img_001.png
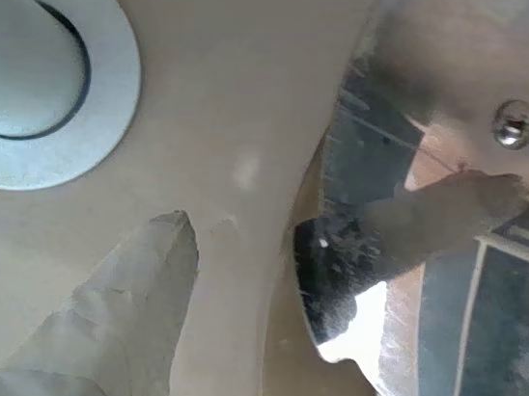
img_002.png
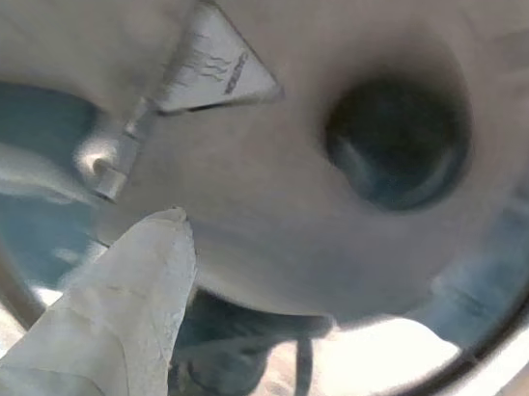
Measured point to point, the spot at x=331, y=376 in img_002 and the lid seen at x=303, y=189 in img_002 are 6.9 cm apart.
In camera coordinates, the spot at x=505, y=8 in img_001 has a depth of 12.5 cm.
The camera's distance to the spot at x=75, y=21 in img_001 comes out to 17.9 cm.
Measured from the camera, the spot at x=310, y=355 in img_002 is 22.4 cm away.
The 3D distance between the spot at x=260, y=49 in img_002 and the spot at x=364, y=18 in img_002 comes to 4.2 cm.
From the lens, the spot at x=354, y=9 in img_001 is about 17.7 cm away.
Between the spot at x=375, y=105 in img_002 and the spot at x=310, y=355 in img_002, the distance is 9.6 cm.
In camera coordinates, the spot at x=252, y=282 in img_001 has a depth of 17.2 cm.
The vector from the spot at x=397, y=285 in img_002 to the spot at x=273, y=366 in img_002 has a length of 5.5 cm.
